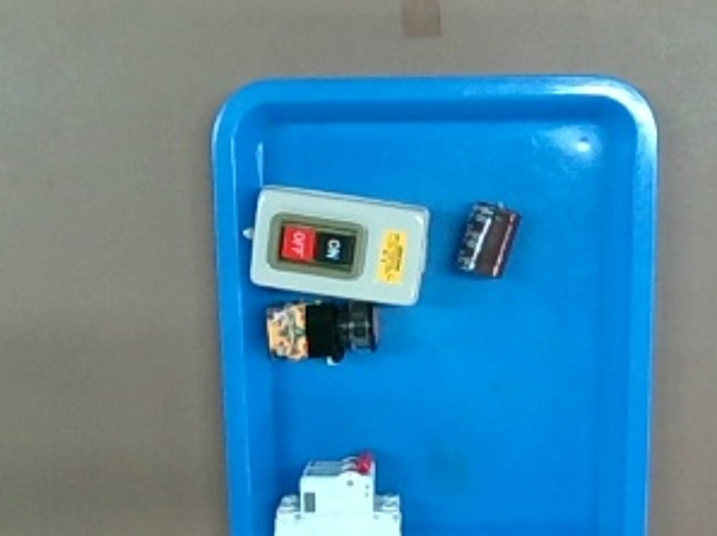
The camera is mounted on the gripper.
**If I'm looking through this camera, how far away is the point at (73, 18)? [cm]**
Roughly 59.4 cm.

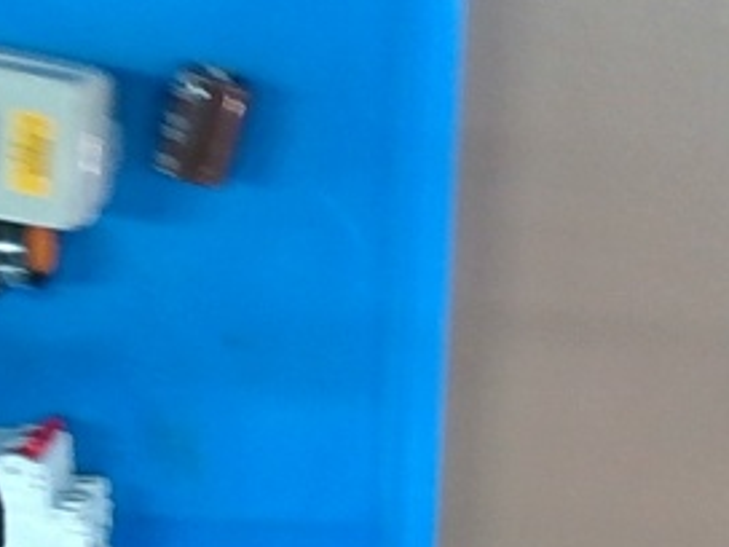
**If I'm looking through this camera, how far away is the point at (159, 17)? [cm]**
Roughly 43.3 cm.

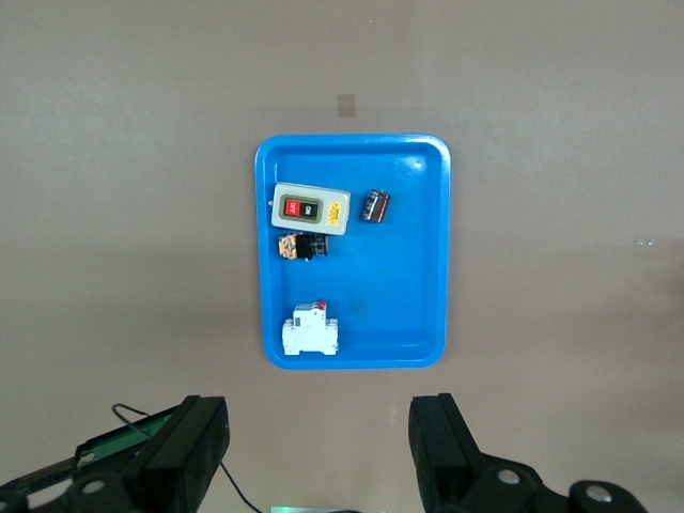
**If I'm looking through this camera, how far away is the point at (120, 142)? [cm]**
Roughly 57.8 cm.

